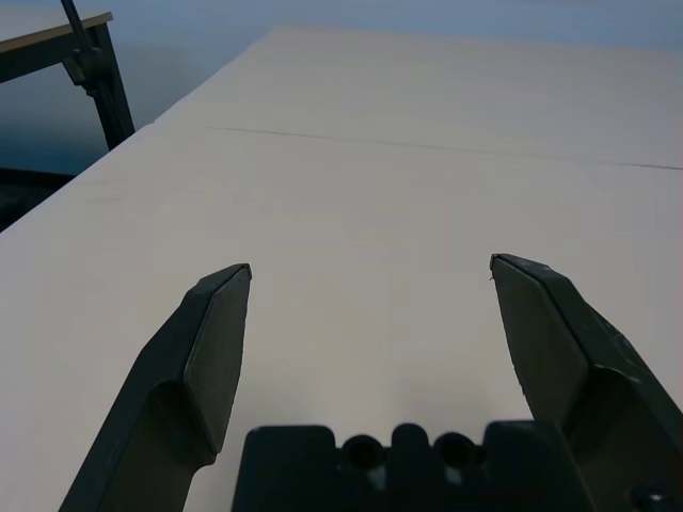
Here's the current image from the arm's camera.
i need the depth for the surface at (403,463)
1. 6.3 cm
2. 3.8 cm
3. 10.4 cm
1
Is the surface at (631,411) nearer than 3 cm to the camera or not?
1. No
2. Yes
1
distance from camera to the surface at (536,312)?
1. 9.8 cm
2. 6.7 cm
1
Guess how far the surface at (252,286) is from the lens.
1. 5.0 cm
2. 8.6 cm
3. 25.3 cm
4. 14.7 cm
3
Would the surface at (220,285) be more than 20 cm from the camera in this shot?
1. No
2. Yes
1
